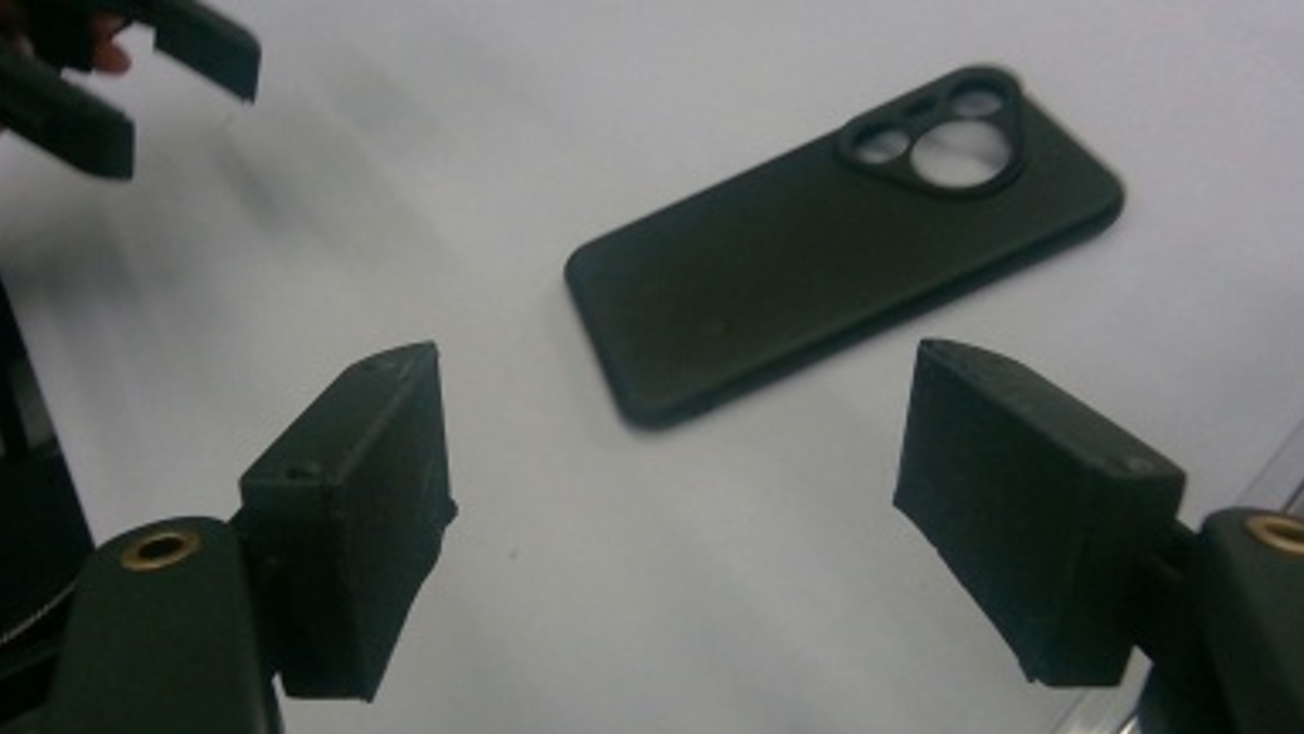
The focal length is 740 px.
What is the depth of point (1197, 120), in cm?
23.4
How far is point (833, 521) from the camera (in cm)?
20.0
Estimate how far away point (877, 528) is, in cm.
19.6
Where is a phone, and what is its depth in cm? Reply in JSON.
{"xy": [840, 232], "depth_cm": 23.5}
